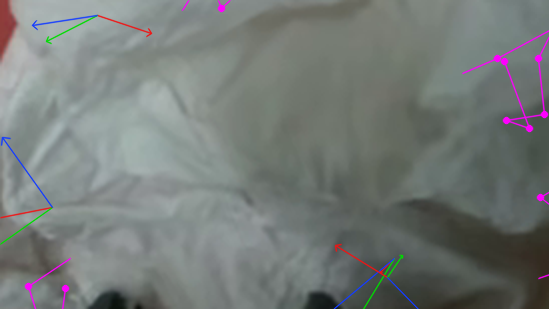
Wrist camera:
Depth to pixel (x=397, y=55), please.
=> 0.097 m.
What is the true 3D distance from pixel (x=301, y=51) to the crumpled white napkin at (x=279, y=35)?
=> 0.004 m.
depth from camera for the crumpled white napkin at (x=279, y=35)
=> 0.096 m.
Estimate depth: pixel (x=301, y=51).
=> 0.097 m.
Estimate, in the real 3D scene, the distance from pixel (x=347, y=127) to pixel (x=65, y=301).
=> 0.049 m.
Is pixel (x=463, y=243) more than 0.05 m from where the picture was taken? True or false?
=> True.
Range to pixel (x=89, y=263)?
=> 0.097 m.
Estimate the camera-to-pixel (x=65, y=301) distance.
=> 0.097 m.
